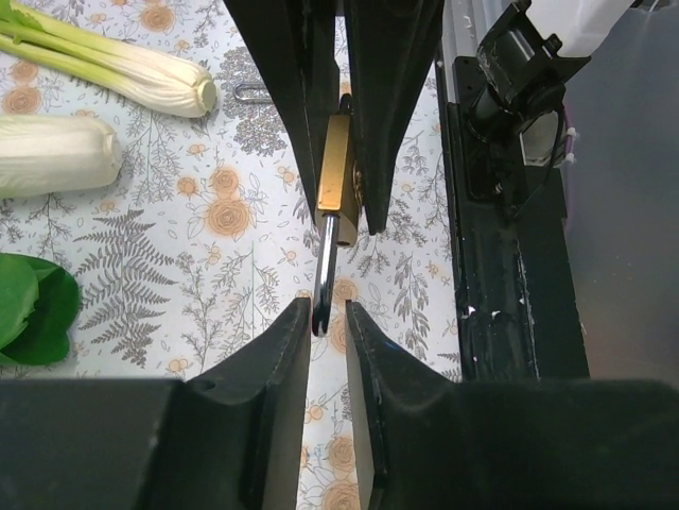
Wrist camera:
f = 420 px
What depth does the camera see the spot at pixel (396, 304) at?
414mm, roughly.
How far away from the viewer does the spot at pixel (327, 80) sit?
Close to 134mm.
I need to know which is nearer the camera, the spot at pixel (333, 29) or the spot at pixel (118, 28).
It's the spot at pixel (333, 29).
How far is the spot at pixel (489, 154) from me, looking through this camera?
474mm or so.
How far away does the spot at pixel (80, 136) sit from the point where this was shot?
That's 367mm.
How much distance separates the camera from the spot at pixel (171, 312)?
390mm from the camera.
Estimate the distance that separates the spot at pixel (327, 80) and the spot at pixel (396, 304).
Around 306mm, point to point.
